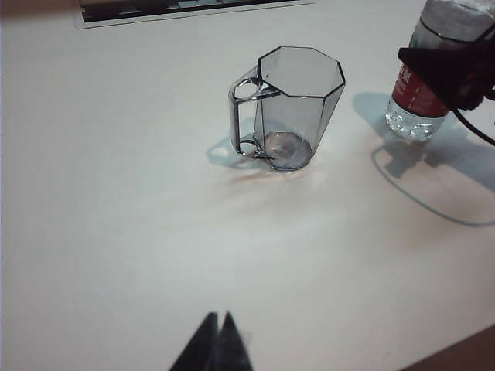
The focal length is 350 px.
Query: Along the approach axis only, how far from the fingertips to the smoky mug? Tell me briefly.
Result: 9.4 inches.
Query: My fingers vs the bottle: how far apart, left to right? Answer in a sentence.
Result: I'd say 6.9 inches to the right.
Query: Would you need to slide right to line up with the smoky mug?
Result: Yes.
Query: Forward distance along the tool axis, fingertips to the bottle? Tell me briefly.
Result: Looks like 12.3 inches.
